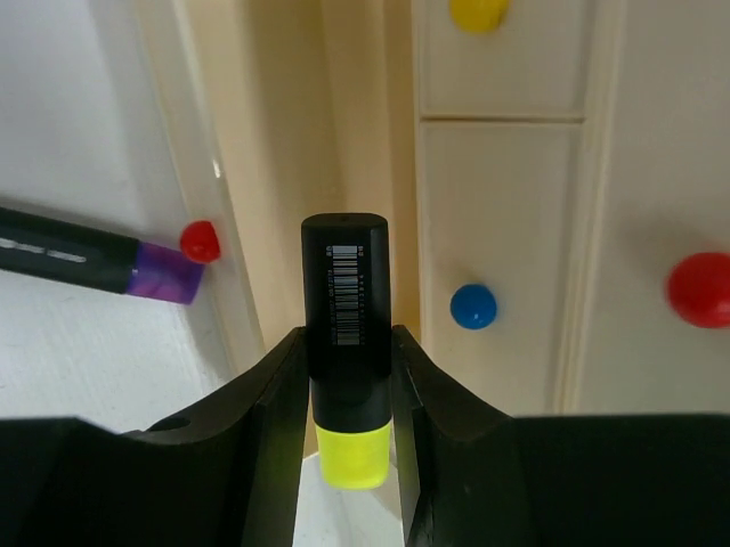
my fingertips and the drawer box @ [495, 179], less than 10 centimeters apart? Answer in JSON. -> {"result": true}
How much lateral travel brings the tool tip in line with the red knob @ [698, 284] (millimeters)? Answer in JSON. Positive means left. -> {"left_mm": -87}
